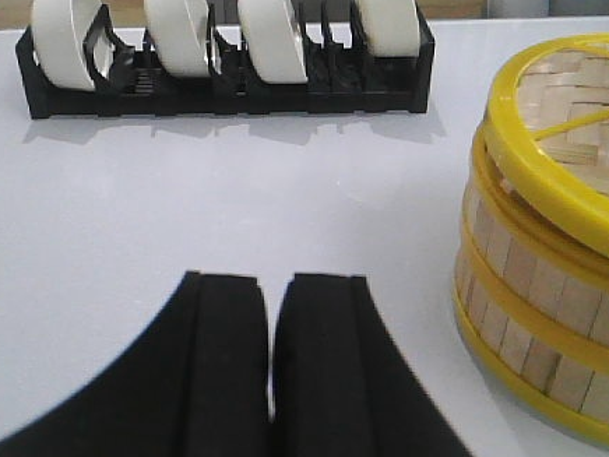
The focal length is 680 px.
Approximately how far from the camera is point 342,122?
68.2 centimetres

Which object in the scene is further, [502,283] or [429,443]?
[502,283]

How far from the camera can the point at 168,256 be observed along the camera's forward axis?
0.526 m

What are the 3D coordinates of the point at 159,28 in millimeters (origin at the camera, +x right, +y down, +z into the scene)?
(-139, -192, 643)

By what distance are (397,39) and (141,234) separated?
31.0 centimetres

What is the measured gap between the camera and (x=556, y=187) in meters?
0.344

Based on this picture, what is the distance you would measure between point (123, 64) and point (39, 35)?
102mm

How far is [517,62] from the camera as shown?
436 mm

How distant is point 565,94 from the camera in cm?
41.2

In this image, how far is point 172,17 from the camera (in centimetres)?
63.7

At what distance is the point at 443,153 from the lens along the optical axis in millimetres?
642

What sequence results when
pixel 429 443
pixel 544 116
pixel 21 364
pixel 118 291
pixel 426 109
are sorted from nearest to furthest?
pixel 429 443 < pixel 544 116 < pixel 21 364 < pixel 118 291 < pixel 426 109

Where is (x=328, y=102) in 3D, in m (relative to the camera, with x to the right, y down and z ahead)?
(0.025, -0.127, 0.684)

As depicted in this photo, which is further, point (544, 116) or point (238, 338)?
point (544, 116)

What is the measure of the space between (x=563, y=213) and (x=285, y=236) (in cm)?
24.8

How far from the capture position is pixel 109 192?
1.929 ft

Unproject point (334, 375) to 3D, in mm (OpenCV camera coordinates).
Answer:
(4, 20, 98)

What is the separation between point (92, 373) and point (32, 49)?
358 millimetres

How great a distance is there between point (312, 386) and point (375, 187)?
51.1 centimetres

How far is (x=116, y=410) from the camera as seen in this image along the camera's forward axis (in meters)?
0.085

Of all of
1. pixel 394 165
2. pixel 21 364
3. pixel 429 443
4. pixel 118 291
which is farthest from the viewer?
pixel 394 165

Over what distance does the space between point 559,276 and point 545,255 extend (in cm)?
1.3

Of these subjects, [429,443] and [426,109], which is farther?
[426,109]
